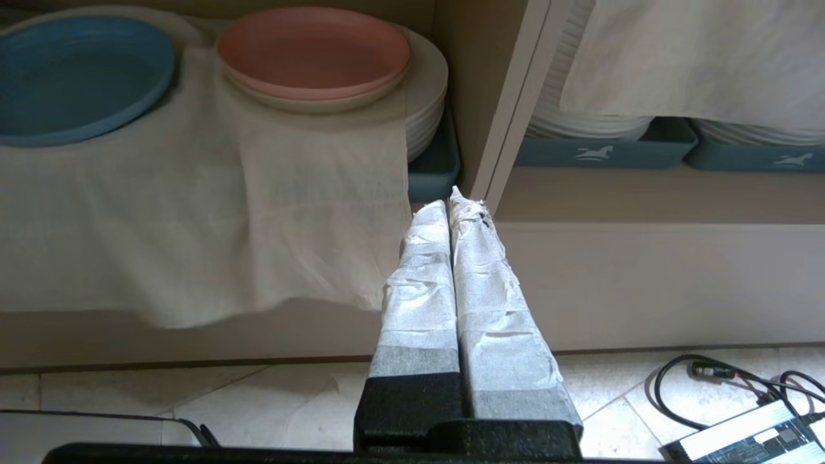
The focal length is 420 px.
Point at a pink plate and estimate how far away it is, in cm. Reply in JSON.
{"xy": [305, 52], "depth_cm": 44.2}
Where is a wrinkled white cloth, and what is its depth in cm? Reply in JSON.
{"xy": [224, 210], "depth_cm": 38.2}
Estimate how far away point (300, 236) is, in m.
0.40
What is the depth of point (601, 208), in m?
0.44
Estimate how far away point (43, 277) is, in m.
0.42
